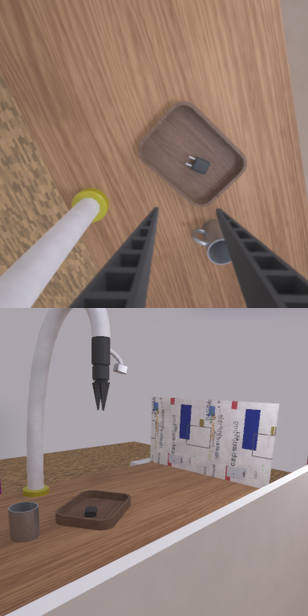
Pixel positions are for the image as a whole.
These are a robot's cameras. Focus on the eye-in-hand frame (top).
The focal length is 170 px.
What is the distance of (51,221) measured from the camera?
1517 mm

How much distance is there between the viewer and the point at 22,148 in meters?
1.40

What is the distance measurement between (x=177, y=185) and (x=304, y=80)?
655mm

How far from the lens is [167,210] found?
0.47 meters

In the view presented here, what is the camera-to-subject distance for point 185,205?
46.2cm

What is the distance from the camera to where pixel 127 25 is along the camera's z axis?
38.3 centimetres

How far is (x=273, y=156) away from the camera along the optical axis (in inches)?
16.12

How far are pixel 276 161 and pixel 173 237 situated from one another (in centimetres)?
34.7

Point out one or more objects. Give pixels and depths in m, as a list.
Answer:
- charger (199, 165): 0.410 m
- tray (194, 143): 0.420 m
- mug (210, 237): 0.407 m

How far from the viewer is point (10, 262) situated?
1.64 m

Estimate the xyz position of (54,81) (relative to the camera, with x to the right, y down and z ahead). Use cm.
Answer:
(-22.4, -16.4, 42.6)

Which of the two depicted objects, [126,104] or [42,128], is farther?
[42,128]

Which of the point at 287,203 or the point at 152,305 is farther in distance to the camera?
the point at 152,305

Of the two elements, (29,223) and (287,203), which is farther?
(29,223)

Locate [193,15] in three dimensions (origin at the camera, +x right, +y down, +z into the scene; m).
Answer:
(0.085, -0.296, 0.364)

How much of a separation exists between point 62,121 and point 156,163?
0.812ft

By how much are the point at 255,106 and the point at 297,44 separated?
0.47 m

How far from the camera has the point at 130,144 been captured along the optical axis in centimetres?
44.0
